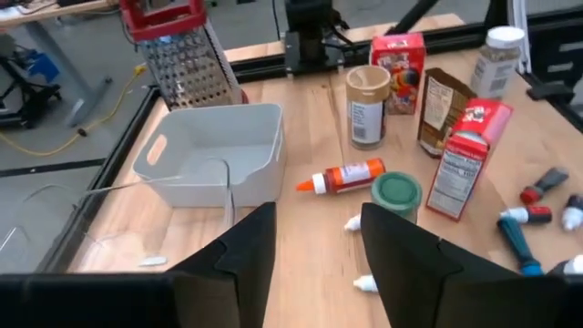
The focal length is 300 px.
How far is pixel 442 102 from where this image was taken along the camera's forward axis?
37.6 centimetres

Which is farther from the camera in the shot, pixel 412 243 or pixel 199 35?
pixel 199 35

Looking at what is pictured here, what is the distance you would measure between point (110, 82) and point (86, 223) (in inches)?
111.42

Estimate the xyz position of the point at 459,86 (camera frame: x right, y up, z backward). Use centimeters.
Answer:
(19.2, 9.4, -34.0)

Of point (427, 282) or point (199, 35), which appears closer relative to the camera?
point (427, 282)

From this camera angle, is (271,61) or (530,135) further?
(271,61)

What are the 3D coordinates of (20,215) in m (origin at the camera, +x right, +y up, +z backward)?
(-1.603, -0.286, -1.712)

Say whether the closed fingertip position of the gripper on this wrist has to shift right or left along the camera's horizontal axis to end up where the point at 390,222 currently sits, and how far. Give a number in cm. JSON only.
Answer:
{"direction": "right", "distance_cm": 1.8}

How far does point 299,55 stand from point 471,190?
1.535ft

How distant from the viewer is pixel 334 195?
15.97 inches

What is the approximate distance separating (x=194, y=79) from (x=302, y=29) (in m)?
0.240

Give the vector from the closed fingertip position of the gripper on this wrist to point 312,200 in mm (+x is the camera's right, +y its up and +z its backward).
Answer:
(16, -28, -296)

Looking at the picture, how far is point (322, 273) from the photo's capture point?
0.334 m

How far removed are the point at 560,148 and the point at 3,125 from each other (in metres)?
3.333

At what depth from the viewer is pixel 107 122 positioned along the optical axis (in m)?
2.277

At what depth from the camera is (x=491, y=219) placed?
347 mm

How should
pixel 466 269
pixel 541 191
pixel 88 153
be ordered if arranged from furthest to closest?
pixel 88 153 → pixel 541 191 → pixel 466 269

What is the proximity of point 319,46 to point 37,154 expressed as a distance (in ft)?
7.967

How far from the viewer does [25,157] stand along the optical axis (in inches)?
83.24

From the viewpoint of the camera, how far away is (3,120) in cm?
231.0

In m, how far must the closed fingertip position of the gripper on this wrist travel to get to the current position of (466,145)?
0.230

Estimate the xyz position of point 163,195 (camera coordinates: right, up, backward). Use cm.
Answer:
(-18.4, -4.0, -41.4)

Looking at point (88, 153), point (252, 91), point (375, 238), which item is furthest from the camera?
point (88, 153)

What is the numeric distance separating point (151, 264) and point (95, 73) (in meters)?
3.286

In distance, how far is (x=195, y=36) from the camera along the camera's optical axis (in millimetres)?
458

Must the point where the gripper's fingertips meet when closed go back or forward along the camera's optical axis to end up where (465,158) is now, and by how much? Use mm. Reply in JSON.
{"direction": "forward", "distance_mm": 174}

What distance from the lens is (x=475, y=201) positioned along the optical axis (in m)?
0.365
